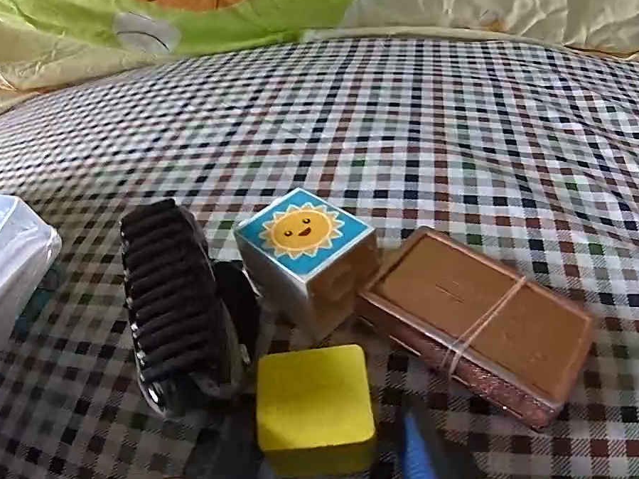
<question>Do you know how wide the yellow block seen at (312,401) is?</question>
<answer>roughly 2.9 cm</answer>
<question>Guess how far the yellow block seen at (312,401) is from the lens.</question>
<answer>roughly 10.8 cm</answer>
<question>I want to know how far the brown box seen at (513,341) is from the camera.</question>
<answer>roughly 12.0 cm</answer>
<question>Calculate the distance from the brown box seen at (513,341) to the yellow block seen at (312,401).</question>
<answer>roughly 6.1 cm</answer>
